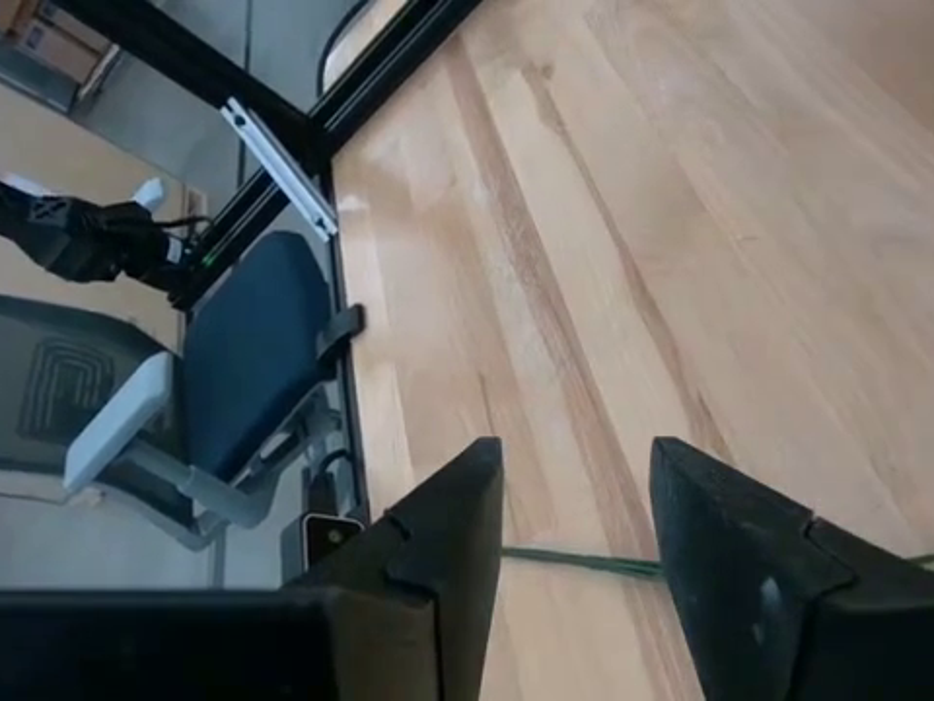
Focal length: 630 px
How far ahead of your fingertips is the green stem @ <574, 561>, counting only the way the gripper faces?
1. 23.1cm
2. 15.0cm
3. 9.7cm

2

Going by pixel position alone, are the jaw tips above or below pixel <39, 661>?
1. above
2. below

1

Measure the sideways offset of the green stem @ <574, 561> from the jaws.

Right 1.9cm.

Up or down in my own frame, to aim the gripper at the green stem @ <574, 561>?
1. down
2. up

1

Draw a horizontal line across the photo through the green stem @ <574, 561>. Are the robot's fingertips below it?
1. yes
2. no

2

